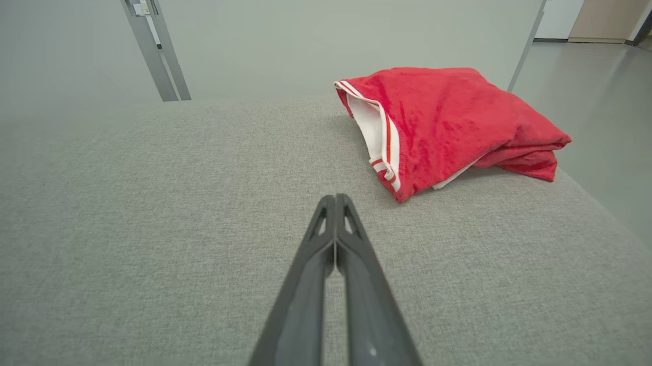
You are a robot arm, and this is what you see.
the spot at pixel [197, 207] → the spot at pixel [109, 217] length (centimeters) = 7.4
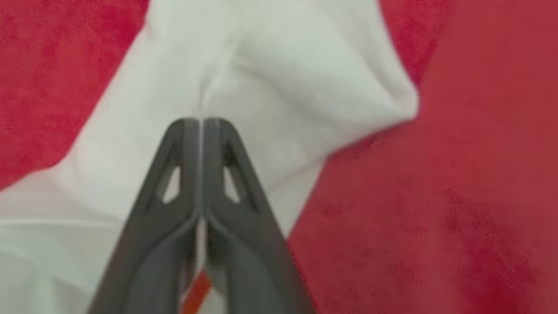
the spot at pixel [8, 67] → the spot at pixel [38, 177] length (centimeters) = 2.7
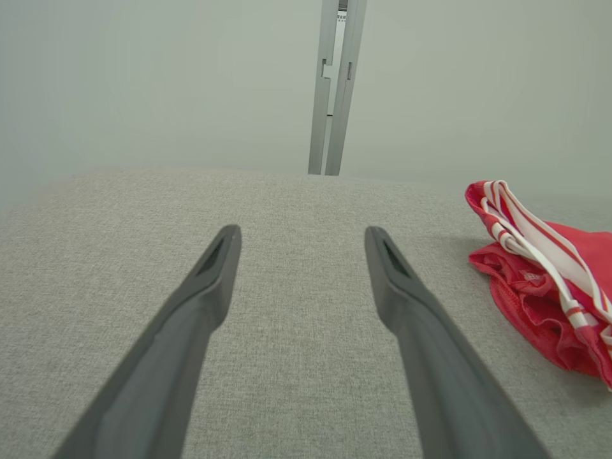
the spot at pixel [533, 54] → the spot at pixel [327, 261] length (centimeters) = 71.1
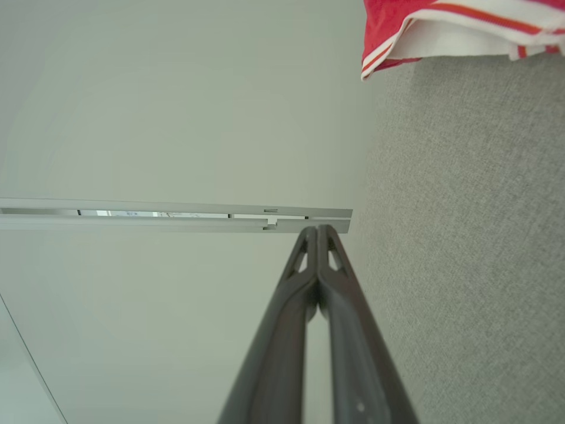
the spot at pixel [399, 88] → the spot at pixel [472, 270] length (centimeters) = 19.7
